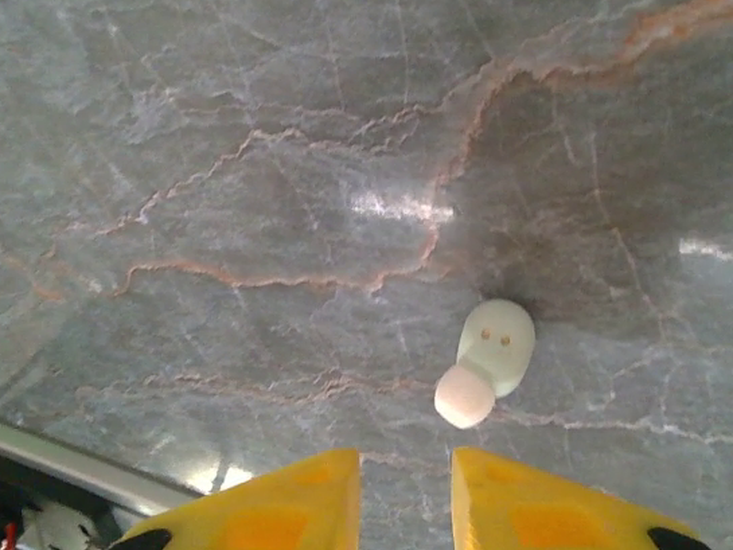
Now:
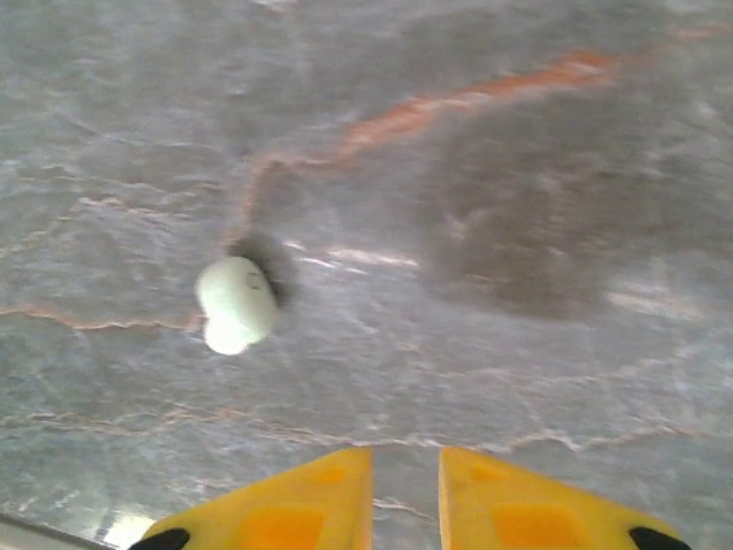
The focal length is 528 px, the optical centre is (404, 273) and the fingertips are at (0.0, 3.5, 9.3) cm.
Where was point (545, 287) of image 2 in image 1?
out of view
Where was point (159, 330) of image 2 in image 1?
[333, 288]
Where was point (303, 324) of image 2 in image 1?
[523, 284]
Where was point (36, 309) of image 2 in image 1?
[190, 264]
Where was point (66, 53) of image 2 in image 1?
out of view
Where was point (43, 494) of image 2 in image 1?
[187, 455]
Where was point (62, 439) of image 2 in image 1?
[208, 402]
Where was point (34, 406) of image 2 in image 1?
[180, 367]
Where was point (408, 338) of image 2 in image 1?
[669, 302]
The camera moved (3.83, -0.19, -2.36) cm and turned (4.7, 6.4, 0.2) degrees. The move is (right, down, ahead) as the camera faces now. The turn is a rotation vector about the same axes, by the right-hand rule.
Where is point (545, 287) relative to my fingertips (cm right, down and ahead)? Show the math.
Match in image 1: out of view, so can't triangulate
Estimated depth ≈ 11.2 cm
Right of the camera = (x - centre x) * depth / focal length = (545 - 404) * 11.2 / 528 = 3.0 cm
Down from the camera = (y - centre y) * depth / focal length = (287 - 273) * 11.2 / 528 = 0.3 cm
Offset = (right, down, depth) - fingertips = (3.0, 0.3, 11.2) - (0.0, 3.5, 9.3) = (3.0, -3.2, 1.9) cm
Between the fingers? no
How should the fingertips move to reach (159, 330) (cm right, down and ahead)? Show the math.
Match in image 1: (333, 288)
Lens distortion: small
Corrected for the turn = (333, 288) rotated by (-4.7, -6.4, -0.2) degrees = (271, 333)
Shift in x = 271 - 159 = 112 px
Pixels from centre = 271 - 404 = -133 px
Depth = (focal length * move right - pixels from centre * move ahead) / shift = (528 * 3.83 - (-133) * (-2.36)) / 112 = (2022.24 - 313.88) / 112 = 1708.36 / 112 = 15.3 cm
Right of the camera = (x - centre x) * depth / focal length = (159 - 404) * 15.3 / 528 = -7.1 cm
Down from the camera = (y - centre y) * depth / focal length = (330 - 273) * 15.3 / 528 = 1.7 cm
Offset = (right, down, depth) - fingertips = (-7.1, 1.7, 15.3) - (0.0, 3.5, 9.3) = (-7.1, -1.8, 6.0) cm
Between the fingers? no
